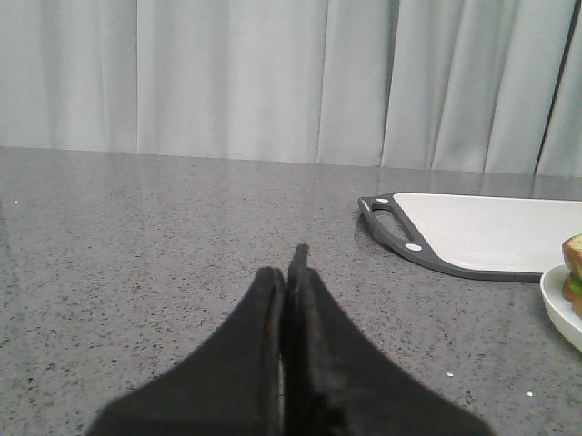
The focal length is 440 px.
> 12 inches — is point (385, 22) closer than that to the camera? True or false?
False.
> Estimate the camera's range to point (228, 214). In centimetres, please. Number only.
51.5
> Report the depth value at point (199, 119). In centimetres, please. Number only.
76.5
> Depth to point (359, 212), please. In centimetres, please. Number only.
55.1
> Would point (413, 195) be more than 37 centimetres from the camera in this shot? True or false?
True.
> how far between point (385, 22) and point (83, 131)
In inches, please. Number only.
21.1
